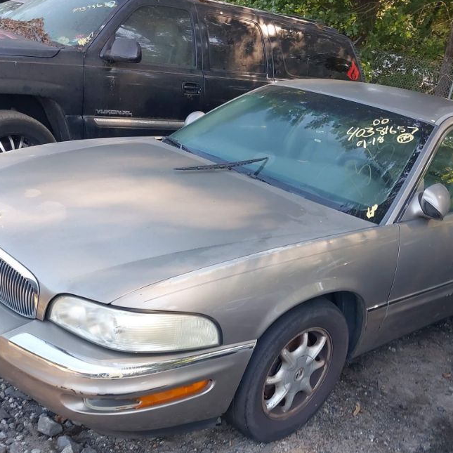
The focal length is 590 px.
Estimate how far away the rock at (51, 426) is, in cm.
260.7
